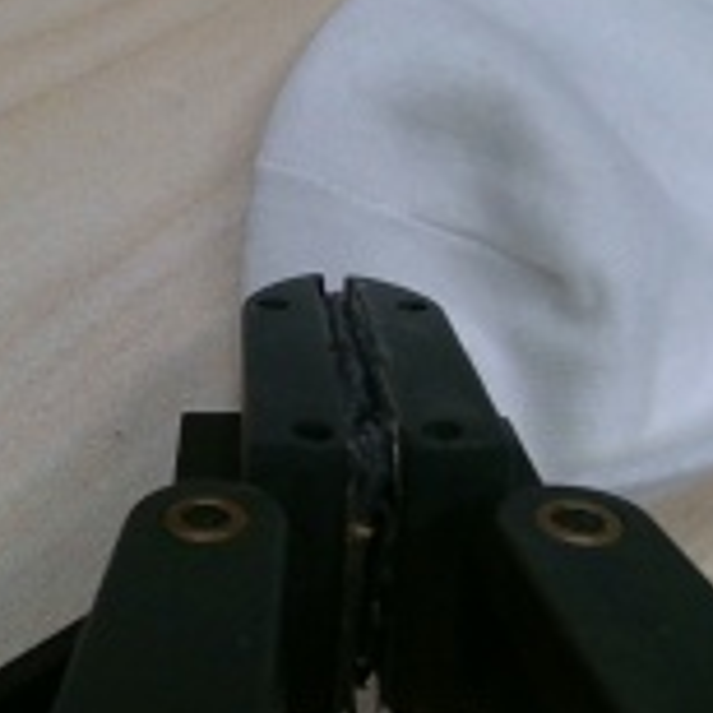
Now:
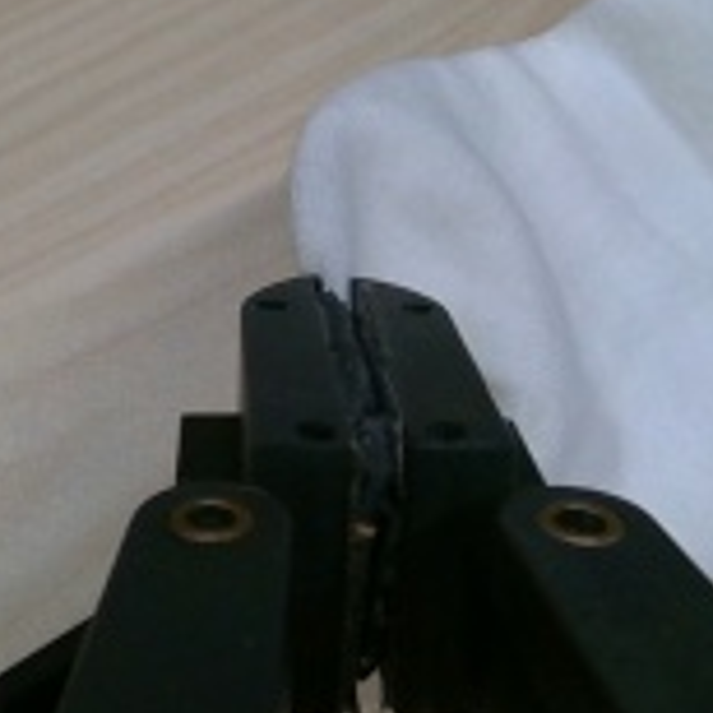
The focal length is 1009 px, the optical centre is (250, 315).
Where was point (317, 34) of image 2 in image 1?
out of view
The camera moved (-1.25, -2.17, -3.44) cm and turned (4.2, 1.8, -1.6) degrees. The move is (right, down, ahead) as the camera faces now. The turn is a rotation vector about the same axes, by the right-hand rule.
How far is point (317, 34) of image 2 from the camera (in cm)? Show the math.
Same point in image 1: out of view, so can't triangulate
Estimated depth ≈ 20.7 cm
